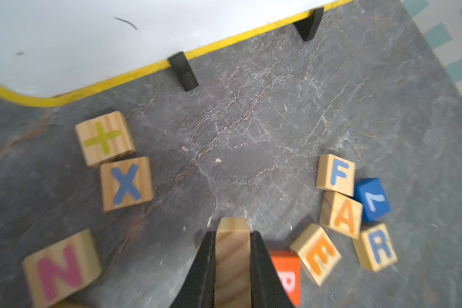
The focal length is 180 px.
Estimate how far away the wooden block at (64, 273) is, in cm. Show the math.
Real size ~ 3.0 cm
Edges: (51, 245), (73, 292)
Size in pixels = sqrt((73 - 51)**2 + (292 - 245)**2) = 52 px
Distance = focal length * real size / size in pixels = 180 * 3.0 / 52 = 10.4 cm
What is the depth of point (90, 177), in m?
0.137
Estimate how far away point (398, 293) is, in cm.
17.4
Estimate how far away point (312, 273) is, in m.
0.146
